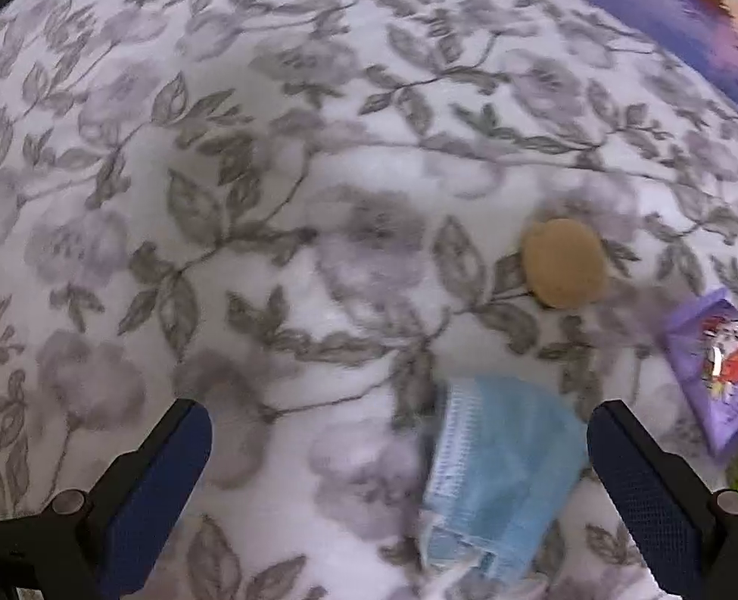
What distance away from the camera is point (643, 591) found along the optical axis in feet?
0.596

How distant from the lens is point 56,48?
0.283 metres

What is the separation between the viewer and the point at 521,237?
24.7cm

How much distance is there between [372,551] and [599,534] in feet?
0.378

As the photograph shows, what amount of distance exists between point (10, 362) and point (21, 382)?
0.015 metres

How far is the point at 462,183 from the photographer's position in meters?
0.247

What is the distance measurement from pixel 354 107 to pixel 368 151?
0.044 metres

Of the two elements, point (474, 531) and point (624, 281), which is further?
point (624, 281)

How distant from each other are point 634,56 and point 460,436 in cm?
36.0

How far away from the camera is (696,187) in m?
0.273

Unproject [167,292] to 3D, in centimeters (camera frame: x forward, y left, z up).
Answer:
(22.3, 10.3, 0.3)

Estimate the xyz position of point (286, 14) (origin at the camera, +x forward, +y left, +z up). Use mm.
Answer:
(302, 66, 216)

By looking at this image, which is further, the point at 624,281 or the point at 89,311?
the point at 624,281

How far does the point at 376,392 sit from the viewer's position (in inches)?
8.42

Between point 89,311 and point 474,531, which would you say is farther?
point 89,311

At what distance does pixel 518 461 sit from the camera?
18.3cm

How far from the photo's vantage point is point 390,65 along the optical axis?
287mm

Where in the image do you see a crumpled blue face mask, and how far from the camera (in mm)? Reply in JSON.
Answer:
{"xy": [496, 481], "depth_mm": 181}
